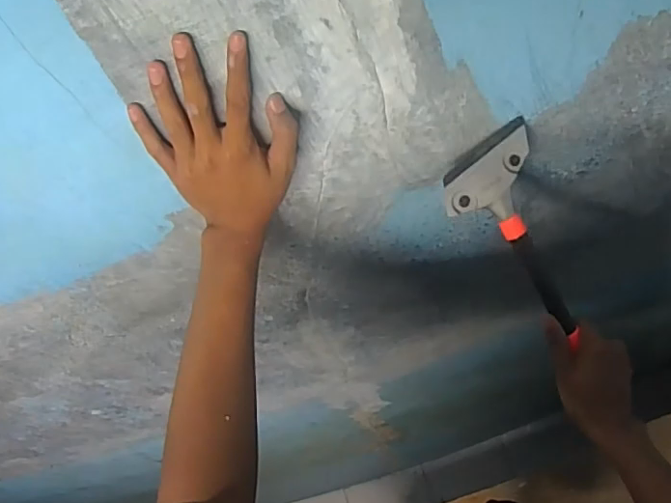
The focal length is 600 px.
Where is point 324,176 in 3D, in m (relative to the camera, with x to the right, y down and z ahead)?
(-0.010, -0.068, 0.538)

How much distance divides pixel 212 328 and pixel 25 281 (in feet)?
0.864

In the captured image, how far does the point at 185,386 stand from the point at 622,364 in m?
0.416

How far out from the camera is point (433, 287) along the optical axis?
799mm

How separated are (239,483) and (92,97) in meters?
0.295

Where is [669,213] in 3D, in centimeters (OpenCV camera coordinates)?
(50.9, -5.4, 80.6)

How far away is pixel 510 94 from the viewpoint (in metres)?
0.501

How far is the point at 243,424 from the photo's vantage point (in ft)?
1.431

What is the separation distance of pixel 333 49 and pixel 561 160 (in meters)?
0.316

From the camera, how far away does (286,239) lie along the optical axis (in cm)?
61.3

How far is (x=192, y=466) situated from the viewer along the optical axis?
39.9 centimetres

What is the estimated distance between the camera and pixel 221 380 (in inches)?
16.97

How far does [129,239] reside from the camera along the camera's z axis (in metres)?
0.550

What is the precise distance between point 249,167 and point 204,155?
0.036 meters

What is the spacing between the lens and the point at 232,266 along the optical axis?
18.56 inches

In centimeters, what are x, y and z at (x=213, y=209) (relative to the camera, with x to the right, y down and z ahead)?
(-10.2, -3.4, 48.8)

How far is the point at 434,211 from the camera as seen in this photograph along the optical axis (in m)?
0.633
